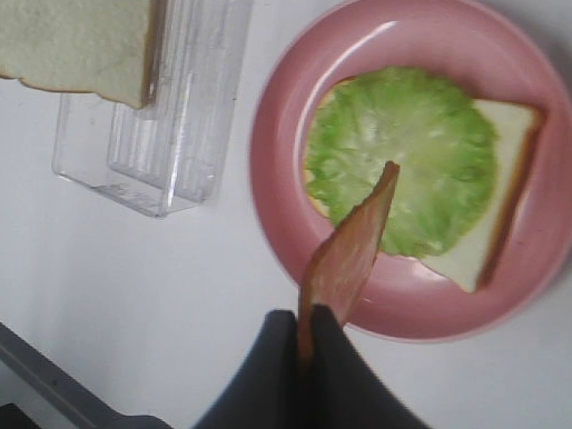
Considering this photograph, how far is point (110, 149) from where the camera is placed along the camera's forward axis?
502 millimetres

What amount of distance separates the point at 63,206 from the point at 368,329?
13.75 inches

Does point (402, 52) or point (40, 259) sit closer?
point (402, 52)

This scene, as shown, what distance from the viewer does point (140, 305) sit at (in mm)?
500

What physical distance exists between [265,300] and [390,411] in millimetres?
349

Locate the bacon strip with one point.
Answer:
[347,258]

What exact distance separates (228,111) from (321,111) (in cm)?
10.4

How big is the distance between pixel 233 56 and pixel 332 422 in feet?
1.25

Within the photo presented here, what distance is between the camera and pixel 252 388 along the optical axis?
0.282ft

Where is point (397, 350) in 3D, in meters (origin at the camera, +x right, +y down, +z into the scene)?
(0.074, 0.090, 0.368)

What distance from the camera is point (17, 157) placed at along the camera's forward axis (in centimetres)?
58.6

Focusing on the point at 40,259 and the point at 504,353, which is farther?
the point at 40,259

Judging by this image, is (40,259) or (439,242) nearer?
(439,242)

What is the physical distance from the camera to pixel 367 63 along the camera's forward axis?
35.7 centimetres

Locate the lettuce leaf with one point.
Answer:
[401,157]

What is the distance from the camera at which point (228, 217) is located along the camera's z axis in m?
0.44

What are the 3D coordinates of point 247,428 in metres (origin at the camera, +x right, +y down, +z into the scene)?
(-0.005, 0.029, 0.075)

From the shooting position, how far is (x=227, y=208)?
43.8 centimetres

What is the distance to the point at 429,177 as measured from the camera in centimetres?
31.2
